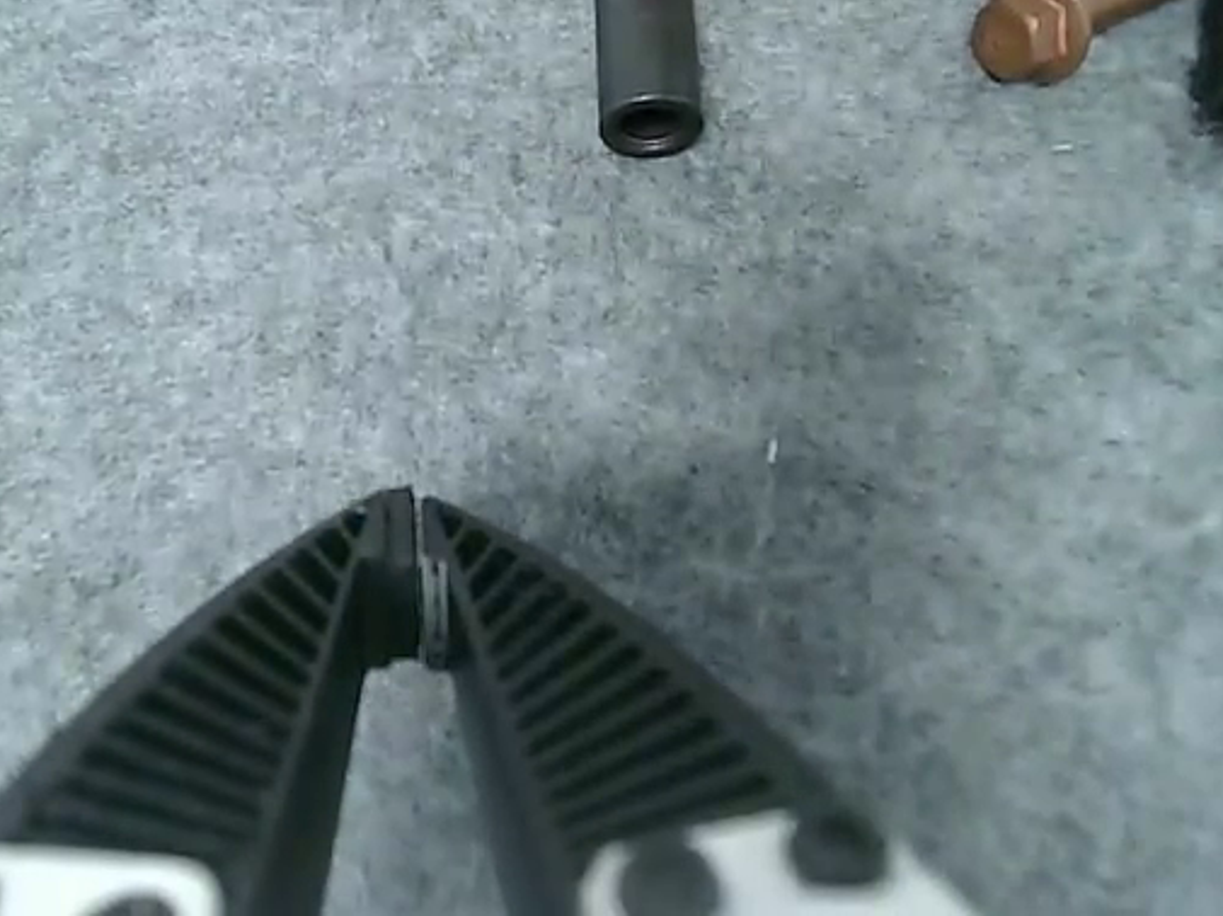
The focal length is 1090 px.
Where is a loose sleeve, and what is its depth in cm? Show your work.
Pixel: (650, 49)
Opposite edges: (597, 54), (699, 49)
Apparent span = sqrt((699 - 597)**2 + (54 - 49)**2) = 102 px
True span ~ 1.8 cm
Depth = focal length * true span / apparent span = 1090 * 1.8 / 102 = 19.2 cm
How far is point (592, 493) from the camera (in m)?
0.173
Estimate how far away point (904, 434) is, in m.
0.174
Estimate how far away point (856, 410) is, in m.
0.176
